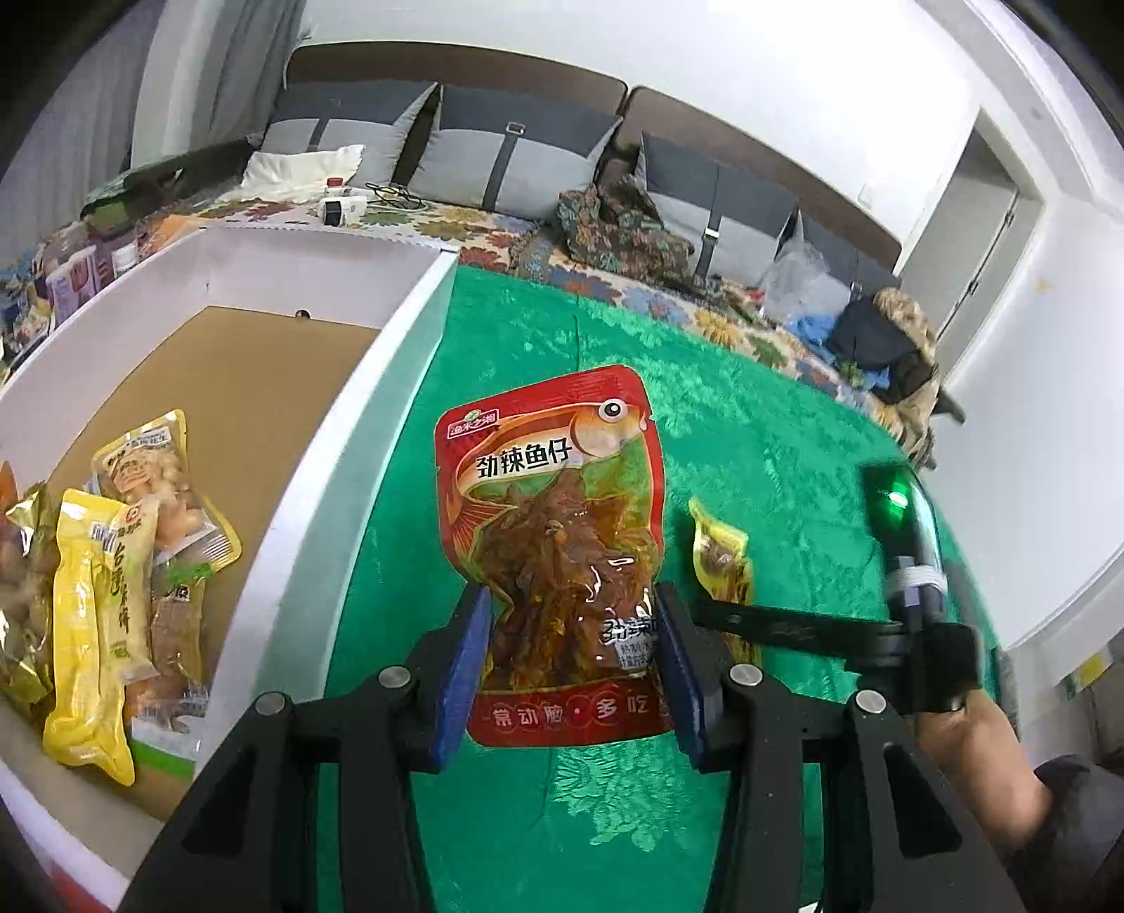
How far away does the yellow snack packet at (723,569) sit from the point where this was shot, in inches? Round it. 12 inches
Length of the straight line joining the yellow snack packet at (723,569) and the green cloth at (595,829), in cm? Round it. 21 centimeters
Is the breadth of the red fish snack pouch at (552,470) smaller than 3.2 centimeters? No
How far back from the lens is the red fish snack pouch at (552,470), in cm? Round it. 13 centimeters
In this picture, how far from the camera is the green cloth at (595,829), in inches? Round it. 7 inches
